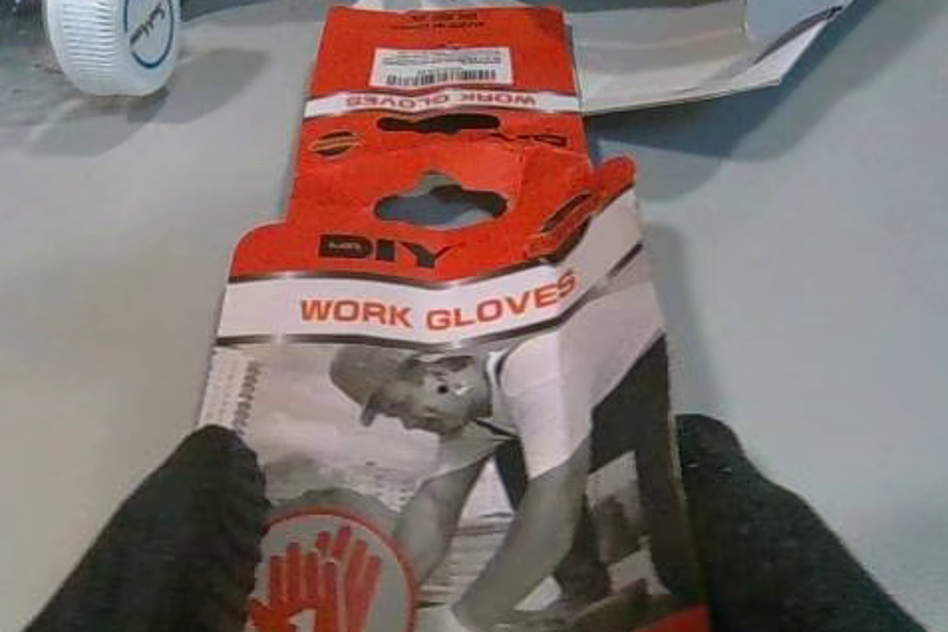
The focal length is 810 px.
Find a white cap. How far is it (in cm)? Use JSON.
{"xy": [118, 16], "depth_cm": 15.7}
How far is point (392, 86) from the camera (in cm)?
15.7
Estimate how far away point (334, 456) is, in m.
0.11
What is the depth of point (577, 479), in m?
0.10
